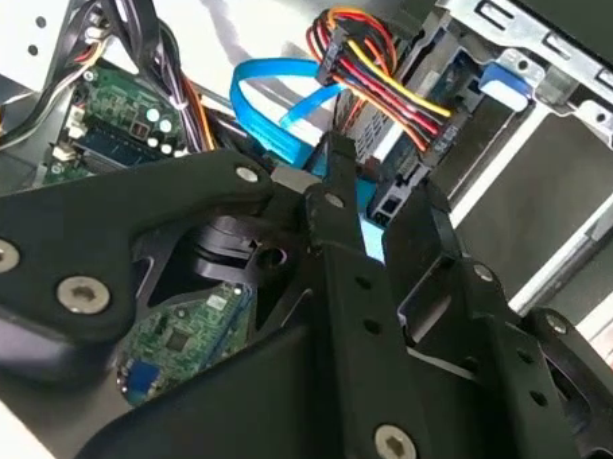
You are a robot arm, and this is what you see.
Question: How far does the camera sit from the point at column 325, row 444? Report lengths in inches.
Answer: 2.7 inches, roughly.

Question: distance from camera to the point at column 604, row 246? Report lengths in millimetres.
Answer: Its depth is about 191 millimetres.

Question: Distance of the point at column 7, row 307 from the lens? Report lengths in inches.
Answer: 2.6 inches, roughly.

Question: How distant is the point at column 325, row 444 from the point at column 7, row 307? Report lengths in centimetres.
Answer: Looks like 4.2 centimetres.

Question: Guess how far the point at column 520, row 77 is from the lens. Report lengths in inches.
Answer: 6.9 inches or so.

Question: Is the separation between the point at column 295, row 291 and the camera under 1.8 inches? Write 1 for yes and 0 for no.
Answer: 0

